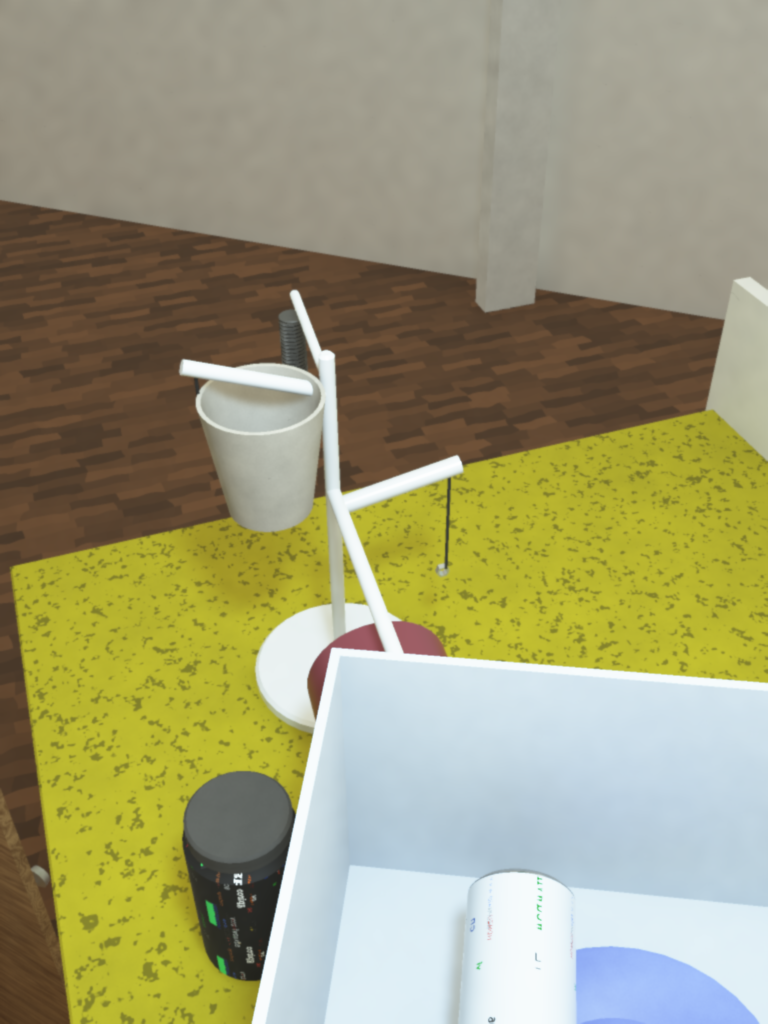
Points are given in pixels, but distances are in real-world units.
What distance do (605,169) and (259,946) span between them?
9.033 feet

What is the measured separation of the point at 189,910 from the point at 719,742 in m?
0.38

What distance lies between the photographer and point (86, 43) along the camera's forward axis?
11.112 ft

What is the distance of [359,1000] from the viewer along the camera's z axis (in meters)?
0.70

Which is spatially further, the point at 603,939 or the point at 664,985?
the point at 603,939

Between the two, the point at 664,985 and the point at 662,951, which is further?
the point at 662,951

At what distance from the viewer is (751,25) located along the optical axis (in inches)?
106.18

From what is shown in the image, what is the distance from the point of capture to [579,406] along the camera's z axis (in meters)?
2.84

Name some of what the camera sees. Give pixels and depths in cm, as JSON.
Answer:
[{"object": "cup", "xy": [264, 461], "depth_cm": 69.8}]

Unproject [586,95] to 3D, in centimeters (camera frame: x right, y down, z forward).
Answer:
(54.8, -112.6, 294.1)

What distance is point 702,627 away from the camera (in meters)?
0.96

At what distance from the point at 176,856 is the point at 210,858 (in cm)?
17.2

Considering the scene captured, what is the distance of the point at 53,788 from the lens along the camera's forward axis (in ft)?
2.73

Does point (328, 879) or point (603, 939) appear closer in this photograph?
point (328, 879)

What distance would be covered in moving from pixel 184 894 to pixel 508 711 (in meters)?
0.28

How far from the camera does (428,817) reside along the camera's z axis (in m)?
0.73

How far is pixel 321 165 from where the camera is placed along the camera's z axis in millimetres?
3351

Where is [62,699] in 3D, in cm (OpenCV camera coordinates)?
(-26.7, 15.5, 90.2)
